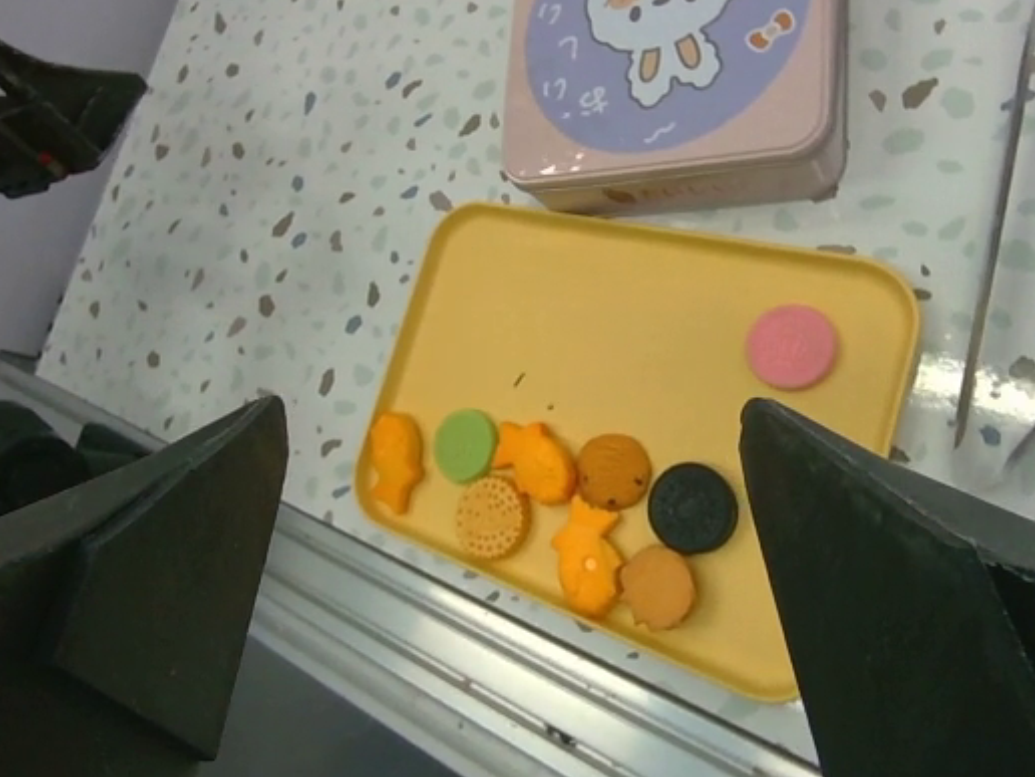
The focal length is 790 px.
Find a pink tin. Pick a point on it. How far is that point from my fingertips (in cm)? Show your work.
Where the fingertips would meet: at (511, 418), depth: about 14.9 cm
Pink tin: at (678, 61), depth: about 41.6 cm
Forward = object depth - fingertip depth = 41.6 - 14.9 = 26.7 cm
Right of the fingertips: about 8.6 cm
Down from the fingertips: about -15.6 cm
Total distance = sqrt(forward^2 + right^2 + down^2) = sqrt(26.7^2 + 8.6^2 + (-15.6)^2) = 32.1 cm
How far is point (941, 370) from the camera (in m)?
0.374
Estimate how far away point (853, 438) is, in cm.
38.2
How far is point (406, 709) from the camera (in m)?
0.465
